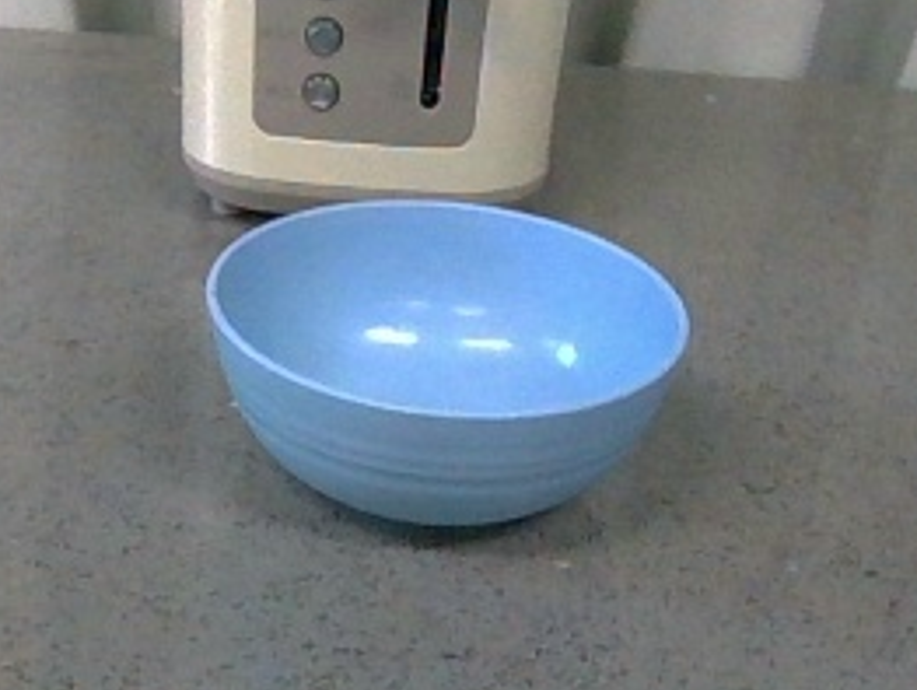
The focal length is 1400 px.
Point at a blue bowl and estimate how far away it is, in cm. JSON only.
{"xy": [449, 366], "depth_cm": 44.7}
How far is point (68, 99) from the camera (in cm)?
71.3
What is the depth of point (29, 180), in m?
0.614
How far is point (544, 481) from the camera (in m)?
0.357
